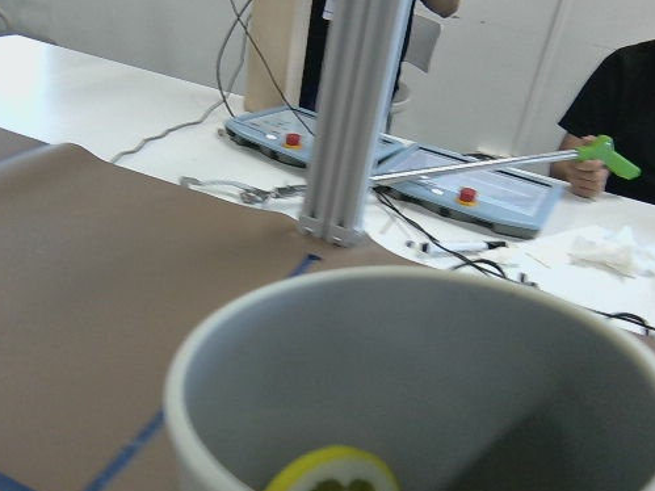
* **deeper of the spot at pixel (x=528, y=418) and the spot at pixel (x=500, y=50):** spot at pixel (x=500, y=50)
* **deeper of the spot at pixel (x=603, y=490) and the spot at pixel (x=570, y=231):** spot at pixel (x=570, y=231)
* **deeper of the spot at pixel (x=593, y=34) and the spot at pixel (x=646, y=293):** spot at pixel (x=593, y=34)
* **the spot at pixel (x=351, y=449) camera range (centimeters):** 18.9
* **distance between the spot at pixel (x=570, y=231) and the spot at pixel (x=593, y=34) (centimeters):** 148.1
